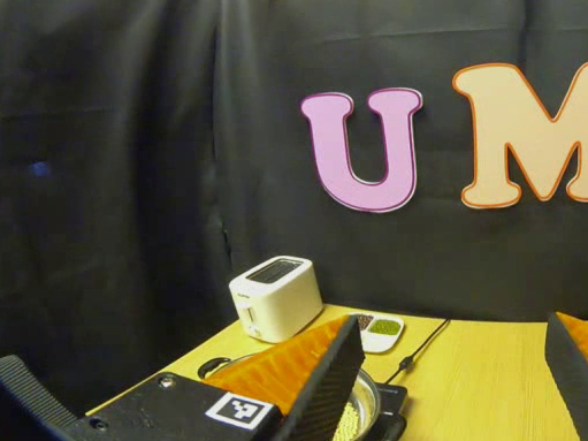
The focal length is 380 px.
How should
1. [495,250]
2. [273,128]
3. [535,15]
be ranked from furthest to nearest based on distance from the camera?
[273,128]
[495,250]
[535,15]

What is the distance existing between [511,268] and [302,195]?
47.3 cm

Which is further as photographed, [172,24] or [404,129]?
[172,24]

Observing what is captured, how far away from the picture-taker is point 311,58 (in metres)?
0.725

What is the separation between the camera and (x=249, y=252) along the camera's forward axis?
3.222ft

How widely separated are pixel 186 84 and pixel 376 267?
74.7 centimetres

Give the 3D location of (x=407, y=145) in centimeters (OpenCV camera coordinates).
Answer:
(20.6, -15.6, 63.7)

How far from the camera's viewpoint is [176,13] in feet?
2.855

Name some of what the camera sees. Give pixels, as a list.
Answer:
- white toaster (276, 297)
- dark side handle (390, 431)
- small divided dish (381, 332)

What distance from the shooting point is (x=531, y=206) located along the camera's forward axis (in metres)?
0.537

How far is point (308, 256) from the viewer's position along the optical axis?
857mm

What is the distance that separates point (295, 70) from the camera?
75.9 centimetres

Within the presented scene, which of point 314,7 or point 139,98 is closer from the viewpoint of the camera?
point 314,7

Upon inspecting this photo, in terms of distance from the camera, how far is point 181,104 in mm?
977

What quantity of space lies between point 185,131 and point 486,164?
0.810 m

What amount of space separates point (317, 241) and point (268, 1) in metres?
0.650

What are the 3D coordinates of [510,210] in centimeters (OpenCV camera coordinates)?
(37.3, -1.2, 56.2)

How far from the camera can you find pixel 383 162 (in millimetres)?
677
